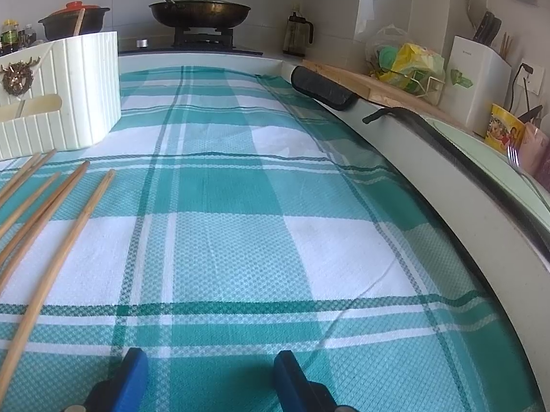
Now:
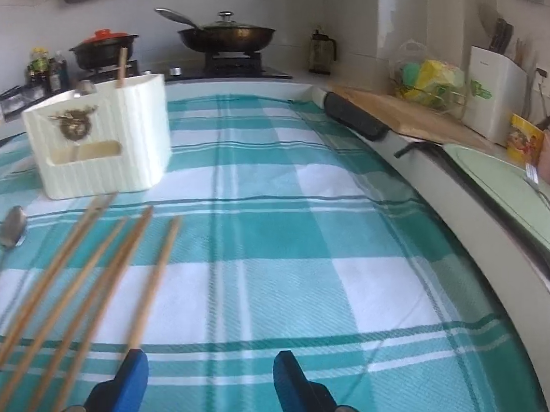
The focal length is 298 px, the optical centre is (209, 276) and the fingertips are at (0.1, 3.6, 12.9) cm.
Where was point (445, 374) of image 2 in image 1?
[424, 356]
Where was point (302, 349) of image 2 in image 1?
[238, 316]
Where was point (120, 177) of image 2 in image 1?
[61, 135]
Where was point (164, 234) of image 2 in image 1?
[92, 188]
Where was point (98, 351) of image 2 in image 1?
[0, 313]
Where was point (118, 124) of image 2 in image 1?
[59, 76]
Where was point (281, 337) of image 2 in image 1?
[212, 300]
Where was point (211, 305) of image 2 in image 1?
[131, 261]
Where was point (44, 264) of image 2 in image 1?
out of view
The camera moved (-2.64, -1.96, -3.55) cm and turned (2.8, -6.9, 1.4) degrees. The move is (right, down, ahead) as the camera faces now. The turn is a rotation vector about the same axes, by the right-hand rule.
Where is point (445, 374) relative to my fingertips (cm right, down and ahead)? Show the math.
Match in image 1: (424, 356)
Lens distortion: too large to triangulate
Depth ≈ 14.4 cm
Right of the camera ≈ 15.8 cm
Down from the camera ≈ 6.6 cm
Offset = (right, down, depth) - fingertips = (15.8, 6.6, 14.4) - (0.1, 3.6, 12.9) = (15.7, 3.0, 1.5) cm
Between the fingers? no
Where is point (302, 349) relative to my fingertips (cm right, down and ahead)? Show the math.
Match in image 1: (238, 316)
Lens distortion: too large to triangulate
Depth ≈ 17.5 cm
Right of the camera ≈ 5.8 cm
Down from the camera ≈ 4.5 cm
Offset = (right, down, depth) - fingertips = (5.8, 4.5, 17.5) - (0.1, 3.6, 12.9) = (5.7, 0.9, 4.6) cm
Between the fingers? no
